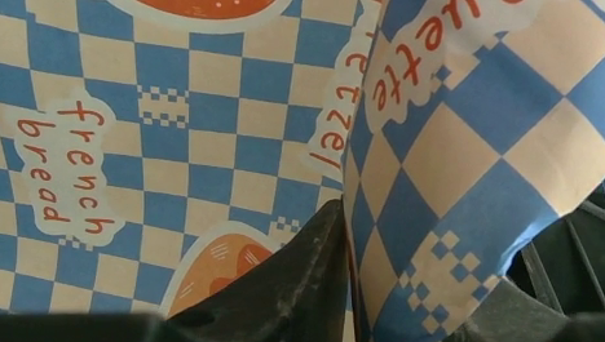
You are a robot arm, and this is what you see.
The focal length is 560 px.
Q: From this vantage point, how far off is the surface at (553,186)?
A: 7.3 cm
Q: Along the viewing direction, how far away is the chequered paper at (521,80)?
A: 7.5 cm
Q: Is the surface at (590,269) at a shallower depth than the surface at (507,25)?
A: No
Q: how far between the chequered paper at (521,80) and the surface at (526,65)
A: 0.2 cm
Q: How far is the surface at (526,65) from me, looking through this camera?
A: 7.4 cm
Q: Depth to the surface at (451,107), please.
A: 8.0 cm
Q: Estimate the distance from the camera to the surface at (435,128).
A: 8.2 cm
